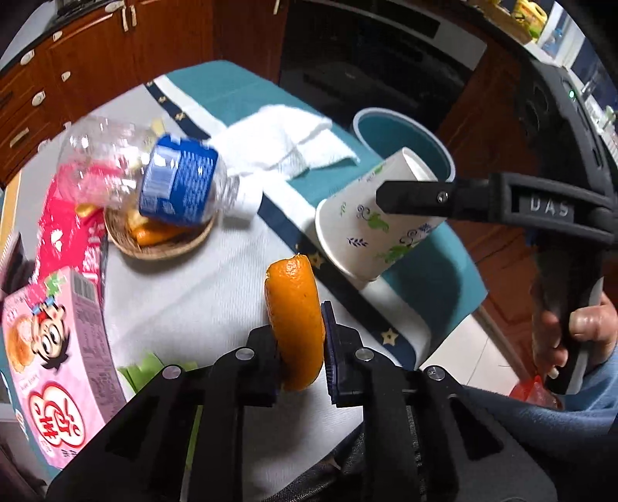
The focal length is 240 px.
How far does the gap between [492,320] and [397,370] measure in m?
0.963

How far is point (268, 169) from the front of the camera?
23.3 cm

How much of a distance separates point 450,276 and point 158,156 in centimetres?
28.0

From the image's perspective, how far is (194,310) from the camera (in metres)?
0.164

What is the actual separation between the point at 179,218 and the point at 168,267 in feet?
0.177

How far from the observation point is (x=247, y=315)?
171mm

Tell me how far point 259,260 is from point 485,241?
2.261 feet

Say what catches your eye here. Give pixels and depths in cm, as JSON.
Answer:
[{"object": "orange peel", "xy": [296, 321], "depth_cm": 7.1}, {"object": "counter", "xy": [201, 294], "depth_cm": 17.1}]

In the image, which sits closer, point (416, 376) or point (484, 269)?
point (416, 376)

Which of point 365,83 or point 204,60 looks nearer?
point 365,83

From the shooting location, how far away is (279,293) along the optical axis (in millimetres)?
70

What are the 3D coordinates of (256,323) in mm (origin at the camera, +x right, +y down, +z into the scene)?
(-34, 54, 169)

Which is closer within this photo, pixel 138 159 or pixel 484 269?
pixel 138 159

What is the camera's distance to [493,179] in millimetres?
67

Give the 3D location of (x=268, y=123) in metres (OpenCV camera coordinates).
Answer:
(-0.036, -0.137, 0.229)

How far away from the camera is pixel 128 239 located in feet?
0.507

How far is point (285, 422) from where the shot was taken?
0.138m

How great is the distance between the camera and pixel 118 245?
0.135m
